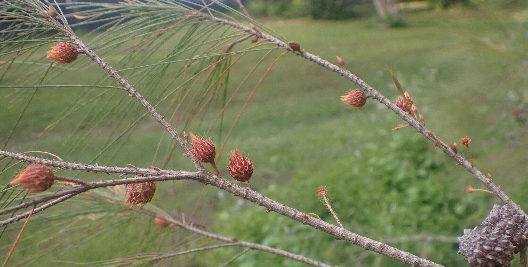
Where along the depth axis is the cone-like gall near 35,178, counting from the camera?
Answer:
roughly 12.5 cm
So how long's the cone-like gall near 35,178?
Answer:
roughly 1.0 cm
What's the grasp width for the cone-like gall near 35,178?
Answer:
roughly 0.7 cm
